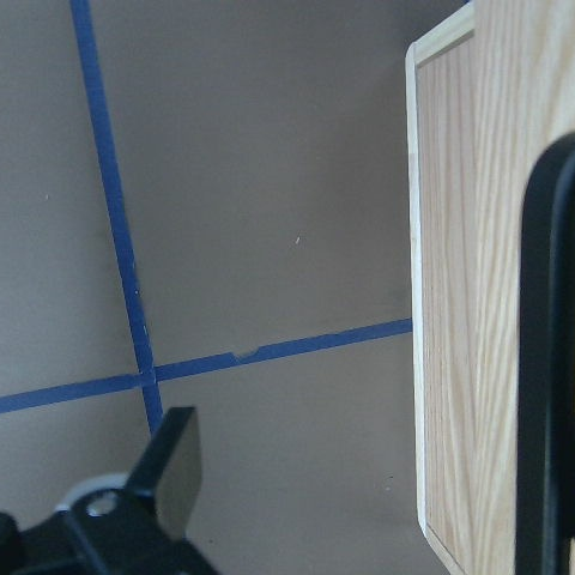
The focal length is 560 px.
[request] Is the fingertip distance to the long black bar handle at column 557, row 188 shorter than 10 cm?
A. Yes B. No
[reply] A. Yes
